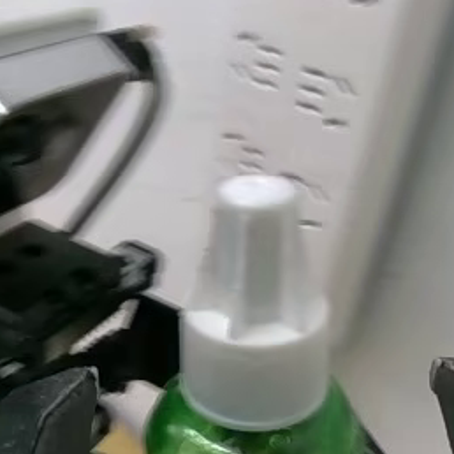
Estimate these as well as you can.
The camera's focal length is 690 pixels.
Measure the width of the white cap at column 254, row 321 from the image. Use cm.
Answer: 2.6
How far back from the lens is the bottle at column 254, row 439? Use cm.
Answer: 12.7
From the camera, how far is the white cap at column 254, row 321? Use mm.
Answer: 123
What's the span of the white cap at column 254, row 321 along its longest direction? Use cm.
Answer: 4.6
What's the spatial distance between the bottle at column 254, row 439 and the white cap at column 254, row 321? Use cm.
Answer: 2.2
